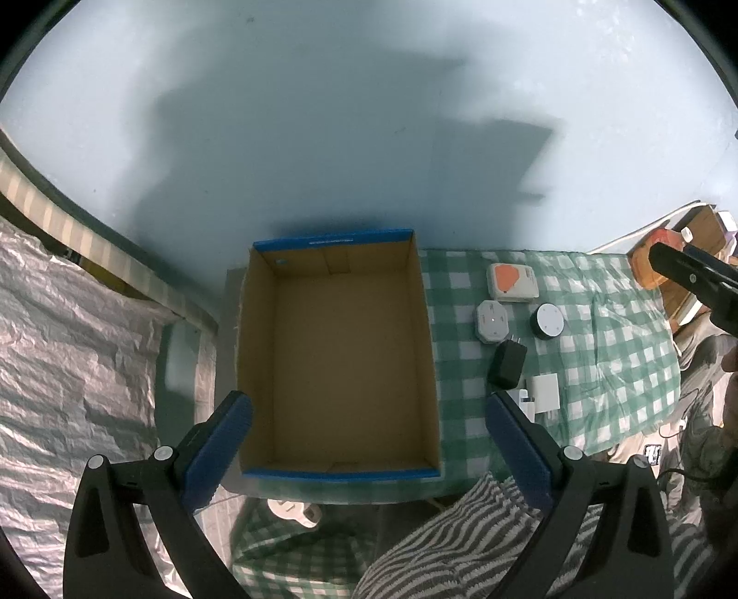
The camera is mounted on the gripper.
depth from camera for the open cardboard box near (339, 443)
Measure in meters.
Approximately 0.375 m.
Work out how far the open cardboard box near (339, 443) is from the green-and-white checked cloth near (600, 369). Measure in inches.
Close to 19.2 in.
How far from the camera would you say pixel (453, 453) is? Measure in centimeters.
36.4 cm, roughly.
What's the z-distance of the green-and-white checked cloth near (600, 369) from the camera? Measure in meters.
Around 0.387 m.
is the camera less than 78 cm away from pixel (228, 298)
Yes.
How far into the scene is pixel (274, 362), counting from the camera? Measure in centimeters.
Approximately 42.1 cm.
